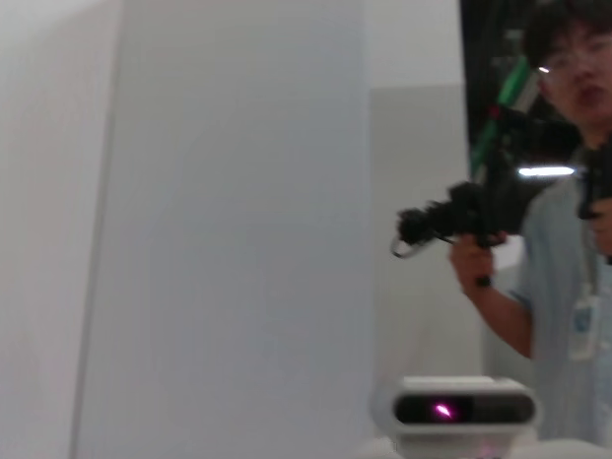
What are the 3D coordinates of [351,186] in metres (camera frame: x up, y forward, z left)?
(0.062, 0.861, -0.065)

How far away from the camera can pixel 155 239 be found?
837mm

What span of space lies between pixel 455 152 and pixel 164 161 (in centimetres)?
129.8

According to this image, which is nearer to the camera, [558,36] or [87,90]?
[87,90]

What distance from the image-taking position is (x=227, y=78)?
2.994ft

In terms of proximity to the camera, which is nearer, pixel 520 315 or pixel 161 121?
pixel 161 121

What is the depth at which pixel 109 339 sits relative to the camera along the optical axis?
796 millimetres

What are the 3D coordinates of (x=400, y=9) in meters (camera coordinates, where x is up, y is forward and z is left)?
(0.767, 2.109, -0.328)

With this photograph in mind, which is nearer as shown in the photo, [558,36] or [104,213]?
[104,213]

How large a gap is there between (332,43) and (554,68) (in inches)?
16.03

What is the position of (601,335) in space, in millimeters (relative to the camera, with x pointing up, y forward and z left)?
(-171, 979, -476)

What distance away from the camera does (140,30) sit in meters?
0.939

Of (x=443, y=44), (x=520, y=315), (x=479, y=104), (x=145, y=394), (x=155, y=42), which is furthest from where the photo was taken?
(x=479, y=104)

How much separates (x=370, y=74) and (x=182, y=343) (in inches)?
57.91

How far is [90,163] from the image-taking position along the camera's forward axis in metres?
0.826

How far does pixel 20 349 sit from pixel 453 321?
1506 mm

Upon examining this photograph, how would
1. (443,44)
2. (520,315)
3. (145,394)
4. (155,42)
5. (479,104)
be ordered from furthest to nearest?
1. (479,104)
2. (443,44)
3. (520,315)
4. (155,42)
5. (145,394)

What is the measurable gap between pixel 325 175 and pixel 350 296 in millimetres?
180

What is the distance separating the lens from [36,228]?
0.686 metres

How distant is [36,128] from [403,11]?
5.517 feet

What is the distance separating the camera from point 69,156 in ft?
2.521

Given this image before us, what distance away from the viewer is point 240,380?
0.778 m

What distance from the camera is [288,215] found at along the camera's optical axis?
2.779 feet
